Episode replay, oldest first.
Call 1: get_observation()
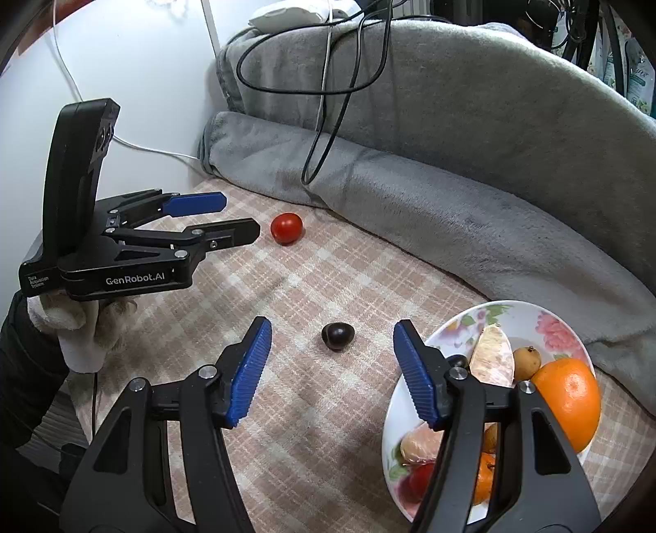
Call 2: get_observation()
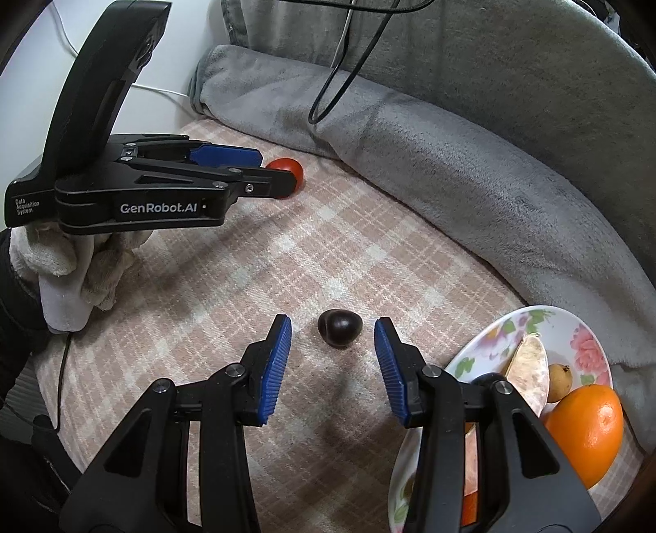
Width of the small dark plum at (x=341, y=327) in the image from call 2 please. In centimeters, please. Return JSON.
{"result_cm": 2.3}

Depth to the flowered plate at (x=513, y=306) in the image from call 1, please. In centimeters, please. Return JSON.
{"result_cm": 15.2}

